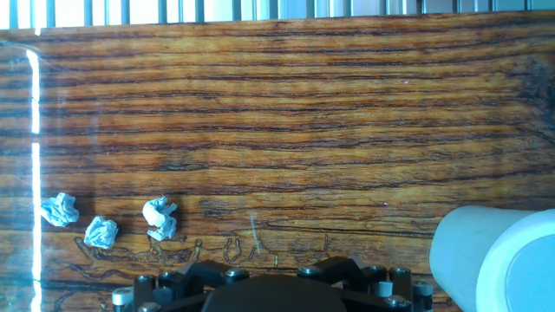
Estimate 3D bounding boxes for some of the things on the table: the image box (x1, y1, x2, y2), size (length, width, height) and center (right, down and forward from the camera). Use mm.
1. crumpled paper ball: [40, 192, 79, 227], [32, 31, 30], [-222, 56, 410] mm
2. crumpled paper ball: [84, 216, 118, 249], [28, 27, 24], [-180, 79, 413] mm
3. crumpled paper ball: [142, 197, 177, 241], [44, 30, 18], [-124, 67, 417] mm

